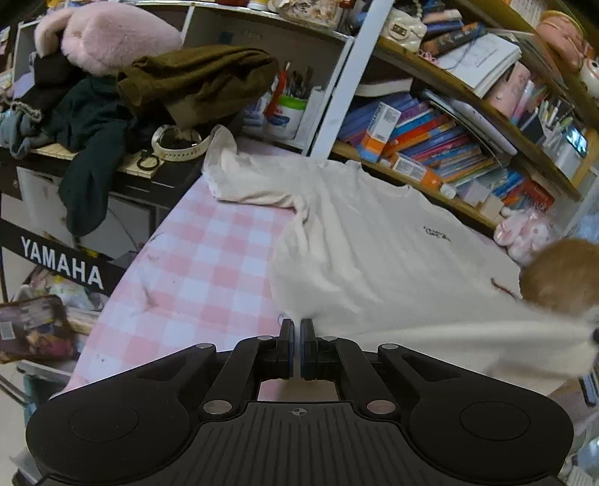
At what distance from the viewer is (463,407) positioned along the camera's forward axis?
0.052 metres

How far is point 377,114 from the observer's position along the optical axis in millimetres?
575

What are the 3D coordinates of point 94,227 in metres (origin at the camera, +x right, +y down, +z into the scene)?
(-0.311, -0.041, 0.337)

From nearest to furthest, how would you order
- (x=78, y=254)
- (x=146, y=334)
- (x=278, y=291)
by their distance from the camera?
(x=146, y=334)
(x=278, y=291)
(x=78, y=254)

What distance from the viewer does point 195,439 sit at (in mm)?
46

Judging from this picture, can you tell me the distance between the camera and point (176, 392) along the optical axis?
61mm

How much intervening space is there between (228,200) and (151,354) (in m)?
0.245

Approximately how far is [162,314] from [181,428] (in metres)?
0.196

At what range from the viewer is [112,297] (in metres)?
0.211

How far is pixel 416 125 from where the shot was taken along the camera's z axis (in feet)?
2.059

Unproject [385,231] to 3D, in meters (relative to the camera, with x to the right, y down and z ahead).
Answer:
(0.146, -0.040, 0.463)

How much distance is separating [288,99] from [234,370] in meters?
0.680

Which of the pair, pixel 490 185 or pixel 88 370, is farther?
pixel 490 185

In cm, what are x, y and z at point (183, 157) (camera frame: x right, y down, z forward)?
(-17.5, -14.6, 37.6)

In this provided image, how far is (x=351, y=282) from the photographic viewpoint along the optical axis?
0.328 meters

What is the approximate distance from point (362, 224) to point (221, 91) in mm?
320

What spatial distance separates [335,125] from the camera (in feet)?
1.865

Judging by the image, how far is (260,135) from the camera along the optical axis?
0.649m

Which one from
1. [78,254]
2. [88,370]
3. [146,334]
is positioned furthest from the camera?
[78,254]

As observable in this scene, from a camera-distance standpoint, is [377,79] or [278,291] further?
[377,79]

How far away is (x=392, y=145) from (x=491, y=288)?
0.432 m

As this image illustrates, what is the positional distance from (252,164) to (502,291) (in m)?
0.569
